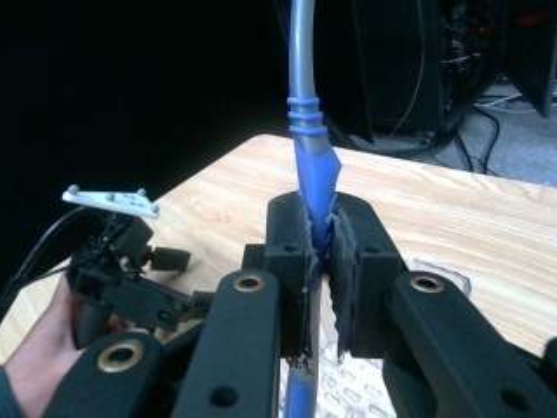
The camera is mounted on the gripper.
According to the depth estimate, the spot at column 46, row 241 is 30.2 cm from the camera.
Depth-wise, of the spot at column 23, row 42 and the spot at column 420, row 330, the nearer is the spot at column 420, row 330.
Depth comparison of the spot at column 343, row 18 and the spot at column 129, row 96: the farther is the spot at column 343, row 18.
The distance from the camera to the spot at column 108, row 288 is 28.7 cm.
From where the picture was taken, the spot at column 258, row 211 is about 47.5 cm away.
